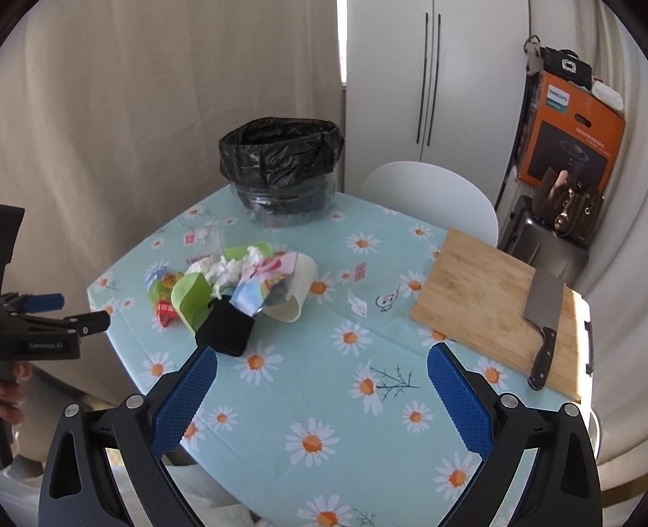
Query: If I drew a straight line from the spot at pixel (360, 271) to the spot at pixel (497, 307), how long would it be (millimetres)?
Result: I get 246 millimetres.
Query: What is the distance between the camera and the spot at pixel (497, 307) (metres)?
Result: Maybe 0.36 metres.
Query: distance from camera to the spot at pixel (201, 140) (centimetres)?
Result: It's about 76 centimetres away.
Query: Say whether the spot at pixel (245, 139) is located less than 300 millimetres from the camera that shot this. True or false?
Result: False
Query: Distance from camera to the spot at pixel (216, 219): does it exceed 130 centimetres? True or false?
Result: False
